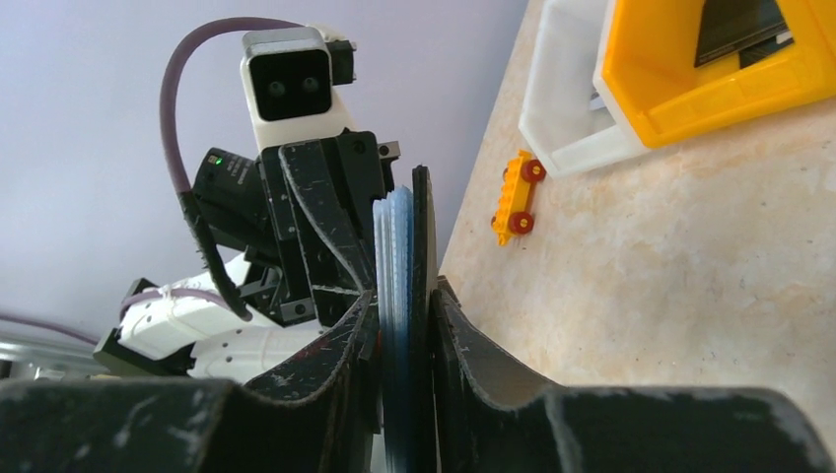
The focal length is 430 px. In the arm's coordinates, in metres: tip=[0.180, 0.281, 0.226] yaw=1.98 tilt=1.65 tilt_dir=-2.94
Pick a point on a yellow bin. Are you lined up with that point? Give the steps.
Yellow bin: pixel (680, 101)
Spot straight below the gripper: (829, 419)
Gap right in the picture ≈ 0.079 m, after correcting for the viewing angle (in raw pixels, the point is left of the landing spot)
Gap up in the picture ≈ 0.166 m
Picture right, in the arm's axes = (cos(yaw), sin(yaw)) = (cos(1.98), sin(1.98)) = (-0.398, 0.917)
Picture up, in the arm's axes = (-sin(yaw), cos(yaw)) = (-0.917, -0.398)
Move = gap right · picture right + gap up · picture up = 0.079 · (-0.398, 0.917) + 0.166 · (-0.917, -0.398) = (-0.184, 0.006) m
New position = tip + move = (0.180, 0.281) + (-0.184, 0.006) = (-0.004, 0.287) m
Length of the move = √((-0.184)² + 0.006²) = 0.184 m
Lined up (within 0.02 m)? 0.184 ≥ 0.02, so no
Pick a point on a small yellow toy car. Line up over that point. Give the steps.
Small yellow toy car: pixel (512, 222)
Spot straight below the gripper: (829, 419)
Gap right in the picture ≈ -0.121 m
Gap up in the picture ≈ 0.303 m
Picture right, in the arm's axes = (cos(yaw), sin(yaw)) = (cos(1.98), sin(1.98)) = (-0.398, 0.917)
Picture up, in the arm's axes = (-sin(yaw), cos(yaw)) = (-0.917, -0.398)
Move = gap right · picture right + gap up · picture up = -0.121 · (-0.398, 0.917) + 0.303 · (-0.917, -0.398) = (-0.230, -0.232) m
New position = tip + move = (0.180, 0.281) + (-0.230, -0.232) = (-0.050, 0.049) m
Length of the move = √((-0.230)² + (-0.232)²) = 0.327 m
Lined up to begin with (within 0.02 m)? 0.327 ≥ 0.02, so no
